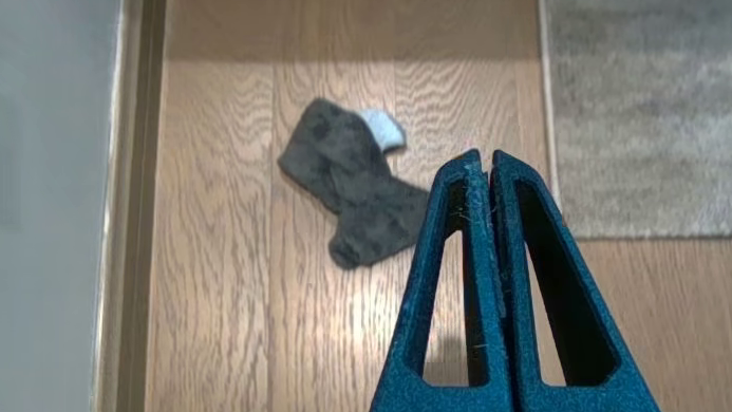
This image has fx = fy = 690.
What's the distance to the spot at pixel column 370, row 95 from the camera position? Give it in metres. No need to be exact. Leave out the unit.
0.72
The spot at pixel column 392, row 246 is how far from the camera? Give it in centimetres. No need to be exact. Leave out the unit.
67
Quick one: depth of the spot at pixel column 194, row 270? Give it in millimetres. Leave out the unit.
695
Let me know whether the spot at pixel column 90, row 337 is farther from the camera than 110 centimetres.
no
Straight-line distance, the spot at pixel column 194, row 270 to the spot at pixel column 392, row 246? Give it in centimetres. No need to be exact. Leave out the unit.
20
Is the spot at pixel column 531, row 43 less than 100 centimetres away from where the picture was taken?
yes
